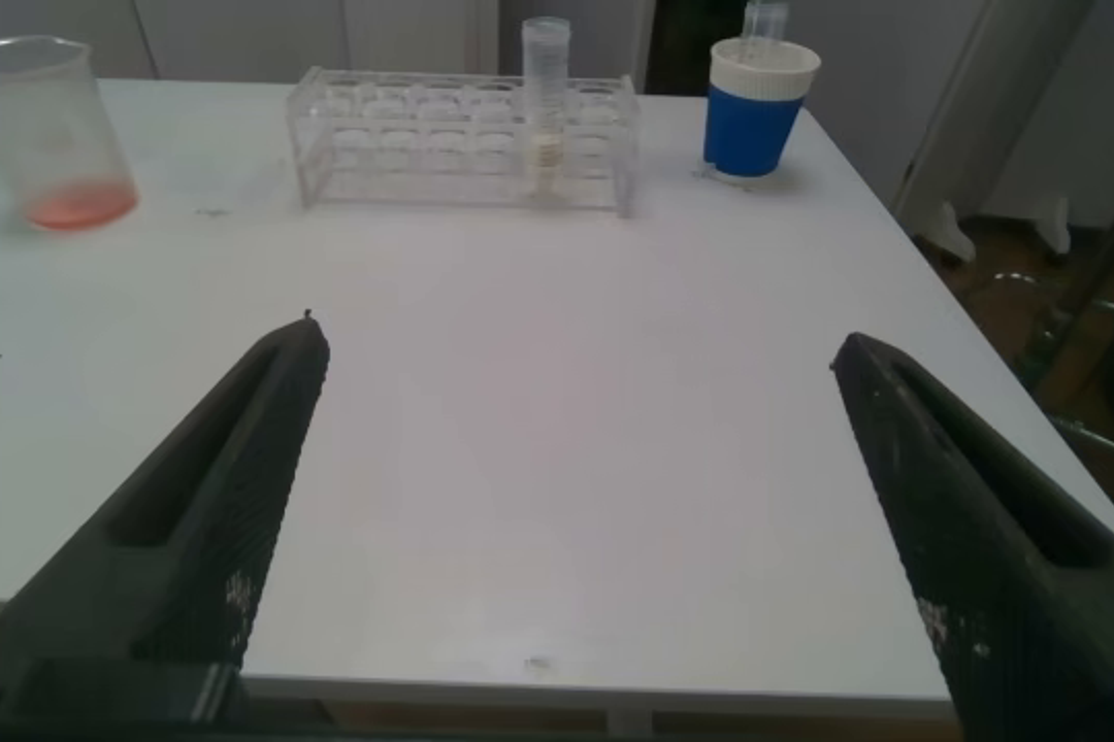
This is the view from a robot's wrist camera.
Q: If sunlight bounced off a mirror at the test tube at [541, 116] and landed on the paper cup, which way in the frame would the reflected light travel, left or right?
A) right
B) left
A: A) right
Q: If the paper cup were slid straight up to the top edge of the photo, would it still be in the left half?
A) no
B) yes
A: A) no
